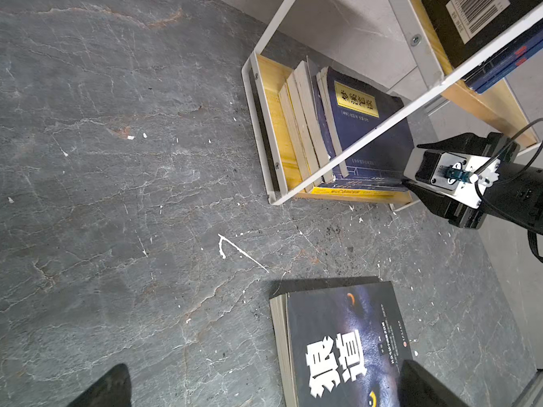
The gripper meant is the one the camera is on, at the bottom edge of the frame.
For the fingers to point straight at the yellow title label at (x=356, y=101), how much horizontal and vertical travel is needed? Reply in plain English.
In the wrist camera view, aligning the jaws with the yellow title label at (x=356, y=101) takes a move of 0.115 m to the right and 0.069 m up.
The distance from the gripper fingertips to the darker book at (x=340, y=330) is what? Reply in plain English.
Measured from the fingertips, the darker book at (x=340, y=330) is 0.235 m away.
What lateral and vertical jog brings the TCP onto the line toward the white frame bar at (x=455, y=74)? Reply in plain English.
To aim the arm at the white frame bar at (x=455, y=74), jog it 0.127 m to the right and 0.093 m up.
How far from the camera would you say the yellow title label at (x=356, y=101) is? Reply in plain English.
Seen from the camera, the yellow title label at (x=356, y=101) lies at a depth of 0.342 m.
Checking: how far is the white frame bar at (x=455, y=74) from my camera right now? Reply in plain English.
The distance between the camera and the white frame bar at (x=455, y=74) comes out to 0.180 m.
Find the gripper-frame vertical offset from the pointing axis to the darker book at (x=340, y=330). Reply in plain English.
The up/down move of the end effector in its own frame that lines it up with the darker book at (x=340, y=330) is 0.147 m down.
